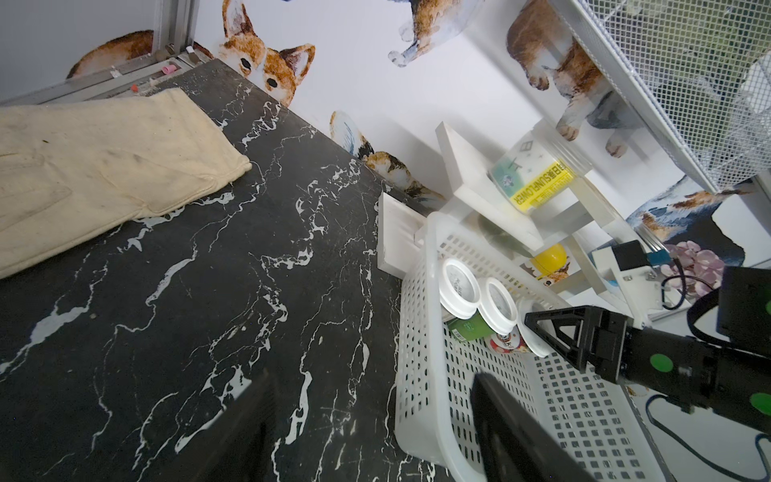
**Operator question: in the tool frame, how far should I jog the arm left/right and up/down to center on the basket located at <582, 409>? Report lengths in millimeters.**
291 mm right and 290 mm down

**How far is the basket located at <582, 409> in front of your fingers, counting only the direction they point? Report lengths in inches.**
6.8 in

